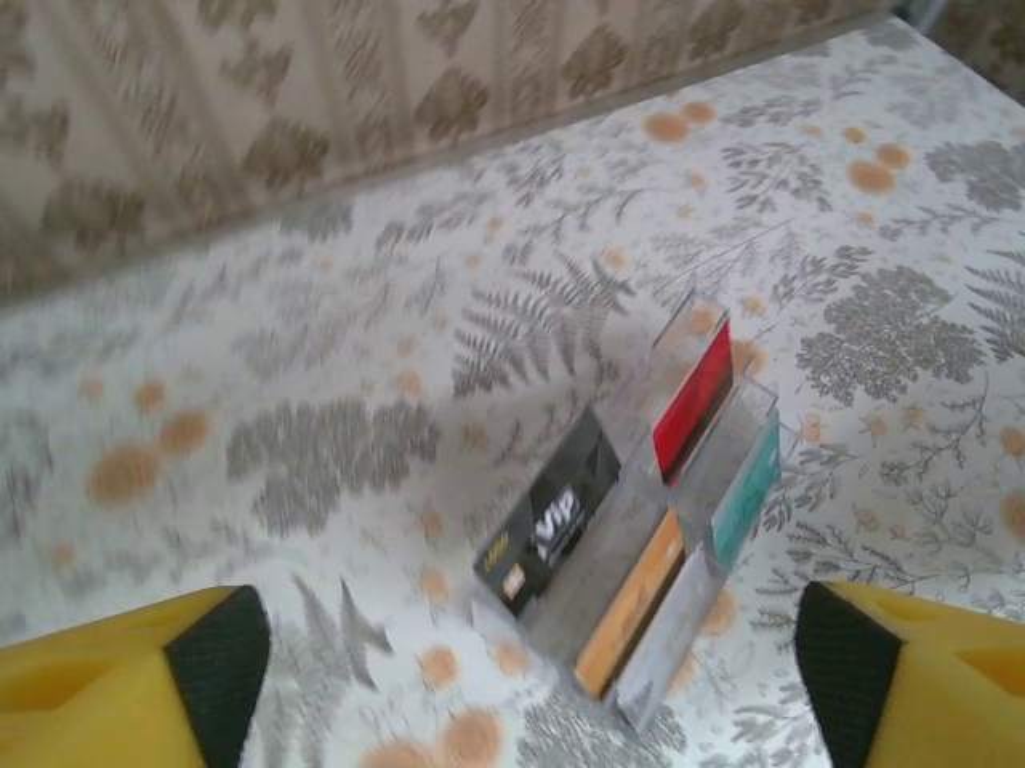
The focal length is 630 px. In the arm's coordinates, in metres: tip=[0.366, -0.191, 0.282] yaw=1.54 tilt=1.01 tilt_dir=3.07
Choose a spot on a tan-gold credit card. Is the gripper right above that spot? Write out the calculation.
Tan-gold credit card: pixel (628, 615)
Where the gripper would land: (498, 726)
Gap right in the image ~ 0.057 m
Gap up in the image ~ 0.041 m
Image right, in the arm's axes = (cos(yaw), sin(yaw)) = (cos(1.54), sin(1.54)) = (0.031, 1.000)
Image up, in the arm's axes = (-sin(yaw), cos(yaw)) = (-1.000, 0.031)
Move = gap right * image right + gap up * image up = 0.057 * (0.031, 1.000) + 0.041 * (-1.000, 0.031) = (-0.039, 0.058) m
New position = tip + move = (0.366, -0.191) + (-0.039, 0.058) = (0.327, -0.133) m
Distance to move = sqrt((-0.039)**2 + 0.058**2) = 0.070 m
Lined up (within 0.02 m)? 0.070 >= 0.02, so no
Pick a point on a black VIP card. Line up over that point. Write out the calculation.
Black VIP card: pixel (546, 524)
Where the gripper would land: (498, 726)
Gap right in the image ~ 0.019 m
Gap up in the image ~ 0.074 m
Image right, in the arm's axes = (cos(yaw), sin(yaw)) = (cos(1.54), sin(1.54)) = (0.031, 1.000)
Image up, in the arm's axes = (-sin(yaw), cos(yaw)) = (-1.000, 0.031)
Move = gap right * image right + gap up * image up = 0.019 * (0.031, 1.000) + 0.074 * (-1.000, 0.031) = (-0.073, 0.021) m
New position = tip + move = (0.366, -0.191) + (-0.073, 0.021) = (0.293, -0.170) m
Distance to move = sqrt((-0.073)**2 + 0.021**2) = 0.076 m
Lined up to begin with (within 0.02 m)? 0.076 >= 0.02, so no
